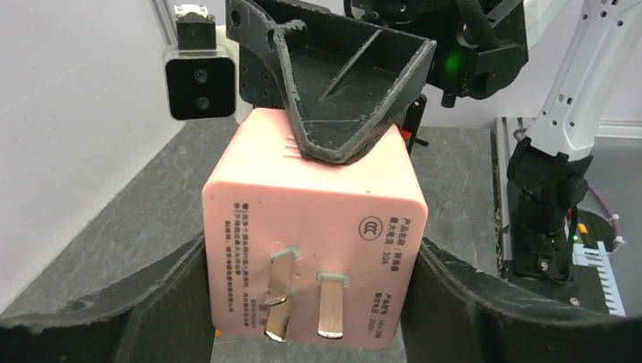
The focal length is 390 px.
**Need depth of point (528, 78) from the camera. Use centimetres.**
It's about 75.4 cm away.

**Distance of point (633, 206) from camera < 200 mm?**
No.

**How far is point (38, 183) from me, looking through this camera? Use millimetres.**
I'd say 643 mm.

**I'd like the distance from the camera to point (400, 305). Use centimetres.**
10.2 cm or so.

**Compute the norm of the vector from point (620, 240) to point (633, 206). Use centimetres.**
It comes to 8.8 cm.

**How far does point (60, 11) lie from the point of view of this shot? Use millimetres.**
653 mm.

